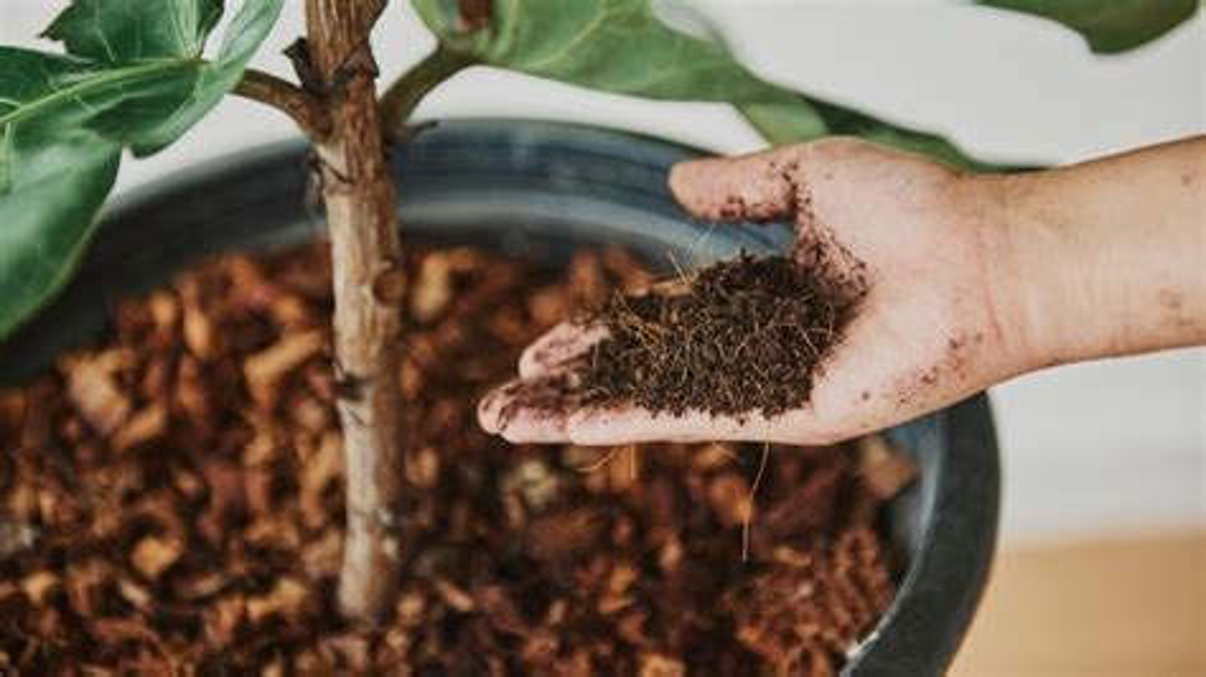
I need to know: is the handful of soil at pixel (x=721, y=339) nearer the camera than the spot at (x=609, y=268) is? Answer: yes
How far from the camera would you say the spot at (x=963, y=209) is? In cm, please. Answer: 66.5 cm
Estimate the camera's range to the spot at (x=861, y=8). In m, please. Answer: 1.001 m
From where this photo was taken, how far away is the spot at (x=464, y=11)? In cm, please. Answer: 64.5 cm
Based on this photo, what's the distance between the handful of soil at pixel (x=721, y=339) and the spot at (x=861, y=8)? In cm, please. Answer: 35.7 cm
